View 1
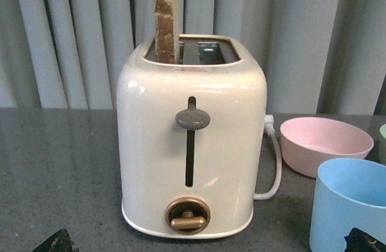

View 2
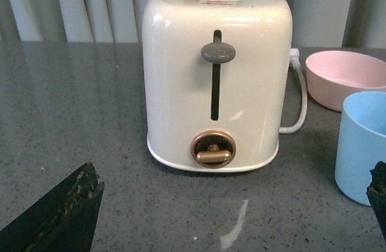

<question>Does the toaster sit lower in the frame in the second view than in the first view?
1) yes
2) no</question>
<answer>2</answer>
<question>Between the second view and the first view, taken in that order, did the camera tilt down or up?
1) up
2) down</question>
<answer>1</answer>
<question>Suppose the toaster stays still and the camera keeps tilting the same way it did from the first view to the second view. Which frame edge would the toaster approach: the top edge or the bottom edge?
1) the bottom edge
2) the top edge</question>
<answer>2</answer>
